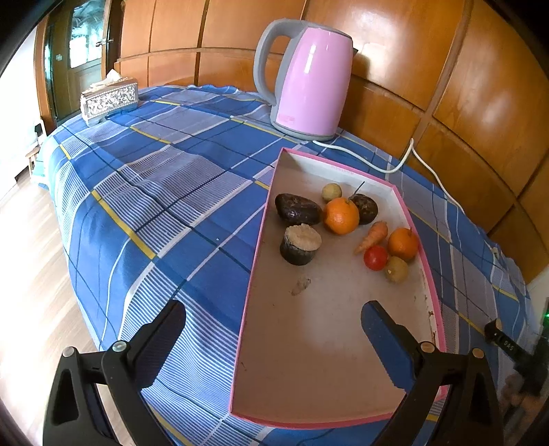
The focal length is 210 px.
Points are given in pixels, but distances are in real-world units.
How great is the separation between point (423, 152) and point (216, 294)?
581 mm

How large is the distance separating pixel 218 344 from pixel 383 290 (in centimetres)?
16.8

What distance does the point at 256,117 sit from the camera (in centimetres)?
42.5

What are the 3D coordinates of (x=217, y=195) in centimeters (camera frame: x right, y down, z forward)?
(-6.5, -5.1, 23.7)

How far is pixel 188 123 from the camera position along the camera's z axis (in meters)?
0.37

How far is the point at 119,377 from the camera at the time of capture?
4.4 cm

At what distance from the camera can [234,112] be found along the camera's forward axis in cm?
43.8

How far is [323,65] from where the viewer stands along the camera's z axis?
10.63 inches

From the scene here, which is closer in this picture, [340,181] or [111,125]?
[340,181]

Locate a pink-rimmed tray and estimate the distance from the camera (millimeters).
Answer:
(343, 360), 144 millimeters

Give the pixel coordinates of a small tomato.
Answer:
(376, 258)

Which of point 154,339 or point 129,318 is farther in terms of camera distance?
point 129,318

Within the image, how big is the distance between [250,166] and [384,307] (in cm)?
24.9

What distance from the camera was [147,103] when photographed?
0.46 metres

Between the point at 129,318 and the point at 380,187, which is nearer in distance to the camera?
the point at 129,318

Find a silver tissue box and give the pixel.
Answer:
[109,100]

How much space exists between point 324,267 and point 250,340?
0.10 m

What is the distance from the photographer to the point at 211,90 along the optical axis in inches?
22.53

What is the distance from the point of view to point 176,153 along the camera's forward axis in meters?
0.29

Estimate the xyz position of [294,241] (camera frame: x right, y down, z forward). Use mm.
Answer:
(19, 2, 178)

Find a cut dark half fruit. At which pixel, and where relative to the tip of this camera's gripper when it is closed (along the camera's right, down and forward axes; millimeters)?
(300, 244), offset (24, -30, 48)

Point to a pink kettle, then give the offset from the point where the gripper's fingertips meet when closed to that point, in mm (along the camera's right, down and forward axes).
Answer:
(308, 82), offset (65, -317, 169)

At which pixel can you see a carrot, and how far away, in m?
[372,236], 0.223 m
